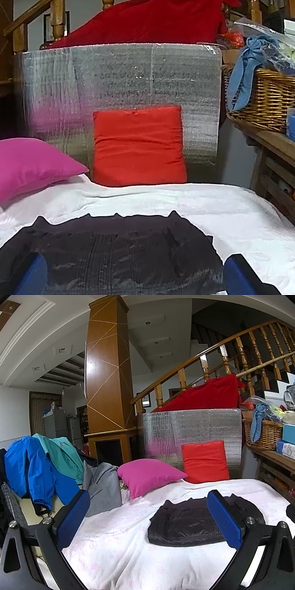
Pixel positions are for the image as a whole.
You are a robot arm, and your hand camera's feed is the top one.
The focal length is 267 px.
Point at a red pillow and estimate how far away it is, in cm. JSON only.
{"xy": [138, 145], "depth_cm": 116.3}
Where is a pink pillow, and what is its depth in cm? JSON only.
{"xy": [19, 167], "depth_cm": 81.3}
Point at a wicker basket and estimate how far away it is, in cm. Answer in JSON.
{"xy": [267, 97], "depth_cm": 80.6}
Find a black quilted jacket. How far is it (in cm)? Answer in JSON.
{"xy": [110, 263], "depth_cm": 55.2}
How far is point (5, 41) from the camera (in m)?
1.145
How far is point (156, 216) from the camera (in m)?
0.782
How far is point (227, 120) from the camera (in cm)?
127.7
